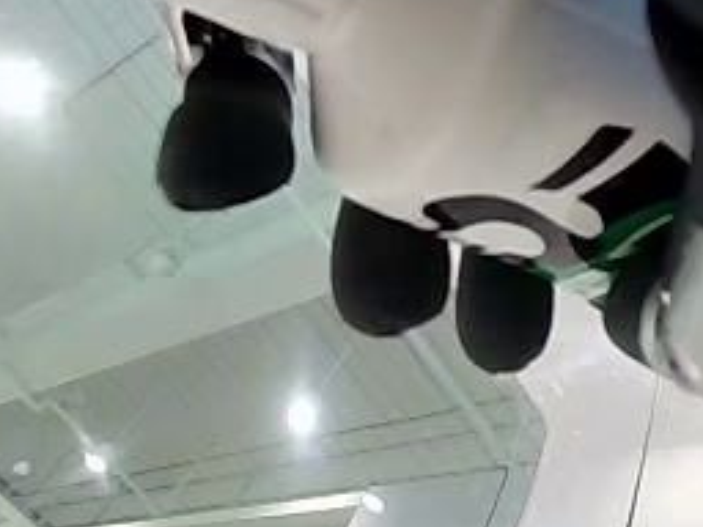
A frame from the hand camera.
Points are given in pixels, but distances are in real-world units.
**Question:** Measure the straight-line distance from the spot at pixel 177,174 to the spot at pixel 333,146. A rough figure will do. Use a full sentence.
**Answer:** The real-world distance between the spot at pixel 177,174 and the spot at pixel 333,146 is approximately 0.05 m.

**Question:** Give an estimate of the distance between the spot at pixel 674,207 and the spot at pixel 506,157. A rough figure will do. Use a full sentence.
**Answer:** The spot at pixel 674,207 and the spot at pixel 506,157 sit about 0.02 m from each other.

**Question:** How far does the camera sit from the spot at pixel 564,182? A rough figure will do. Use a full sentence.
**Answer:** The depth of the spot at pixel 564,182 is 0.09 m.

